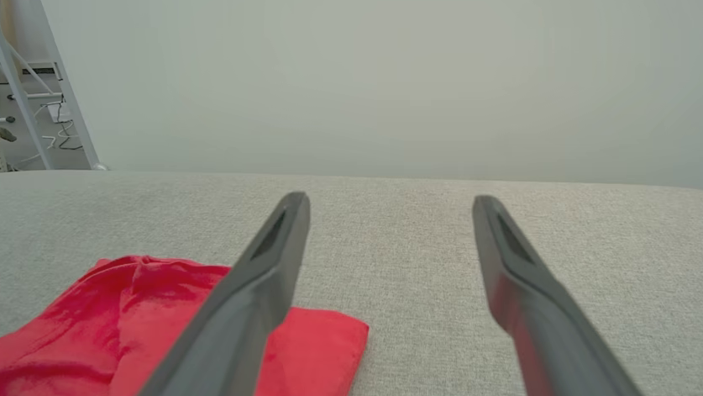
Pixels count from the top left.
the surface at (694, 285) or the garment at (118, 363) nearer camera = The garment at (118, 363)
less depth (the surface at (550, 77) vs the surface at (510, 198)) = The surface at (510, 198)
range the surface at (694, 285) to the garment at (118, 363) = 40.0 cm
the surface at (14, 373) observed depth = 22.6 cm
